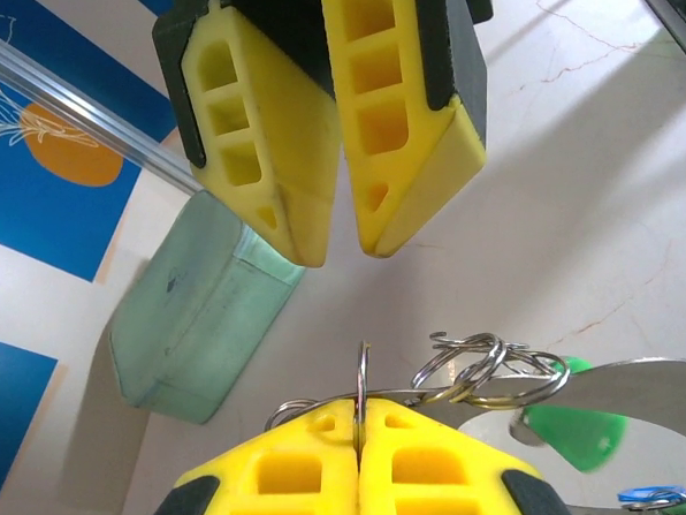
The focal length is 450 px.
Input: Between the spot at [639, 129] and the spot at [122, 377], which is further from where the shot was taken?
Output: The spot at [122, 377]
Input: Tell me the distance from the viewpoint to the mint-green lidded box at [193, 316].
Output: 19.0 in
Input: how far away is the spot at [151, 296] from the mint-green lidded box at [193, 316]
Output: 5.6 in
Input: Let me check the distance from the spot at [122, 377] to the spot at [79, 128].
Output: 18.9 in
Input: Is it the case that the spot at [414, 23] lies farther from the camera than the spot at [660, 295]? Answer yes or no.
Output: No
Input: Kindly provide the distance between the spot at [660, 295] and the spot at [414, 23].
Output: 9.8 in
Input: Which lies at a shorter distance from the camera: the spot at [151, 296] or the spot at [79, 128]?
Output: The spot at [151, 296]
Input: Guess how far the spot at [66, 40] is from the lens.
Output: 27.2 in
